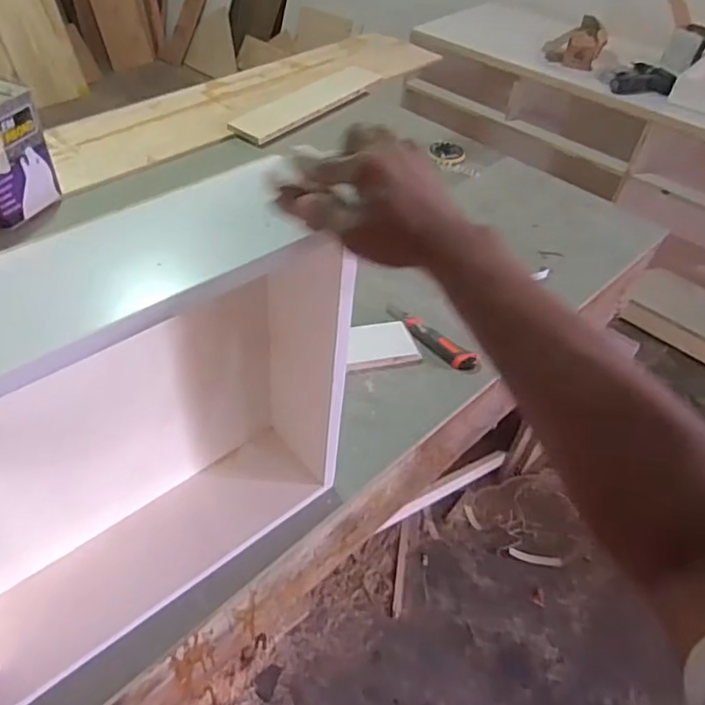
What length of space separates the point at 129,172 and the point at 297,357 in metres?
0.856

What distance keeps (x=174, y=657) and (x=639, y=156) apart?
2099 mm

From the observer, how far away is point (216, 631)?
0.759 metres

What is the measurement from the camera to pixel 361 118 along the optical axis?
68.98 inches

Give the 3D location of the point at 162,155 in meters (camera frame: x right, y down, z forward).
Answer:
(-0.478, -0.496, 1.389)

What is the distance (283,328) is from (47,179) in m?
0.826

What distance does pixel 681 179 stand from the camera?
6.762ft

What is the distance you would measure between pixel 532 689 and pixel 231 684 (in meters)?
0.717

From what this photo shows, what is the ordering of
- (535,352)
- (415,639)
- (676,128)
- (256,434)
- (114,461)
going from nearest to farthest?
(535,352) → (114,461) → (256,434) → (415,639) → (676,128)

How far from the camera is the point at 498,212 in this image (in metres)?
1.380

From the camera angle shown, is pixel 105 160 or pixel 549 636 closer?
pixel 105 160

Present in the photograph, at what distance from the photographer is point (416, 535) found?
5.570 feet

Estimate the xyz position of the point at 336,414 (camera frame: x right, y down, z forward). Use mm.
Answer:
(-22, 71, 693)

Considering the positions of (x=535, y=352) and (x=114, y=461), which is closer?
(x=535, y=352)

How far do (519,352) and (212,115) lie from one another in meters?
1.449

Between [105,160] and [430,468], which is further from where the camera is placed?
[105,160]

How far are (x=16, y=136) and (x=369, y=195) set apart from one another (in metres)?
1.009

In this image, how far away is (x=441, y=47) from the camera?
235.6 cm

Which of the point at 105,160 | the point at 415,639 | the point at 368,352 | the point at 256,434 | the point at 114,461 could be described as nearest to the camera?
the point at 114,461

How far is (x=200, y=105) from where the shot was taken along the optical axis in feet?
5.266

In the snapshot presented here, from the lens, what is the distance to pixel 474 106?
2.402 meters

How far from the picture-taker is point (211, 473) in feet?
2.634

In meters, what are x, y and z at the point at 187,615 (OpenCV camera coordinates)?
(-0.197, 0.306, 0.687)
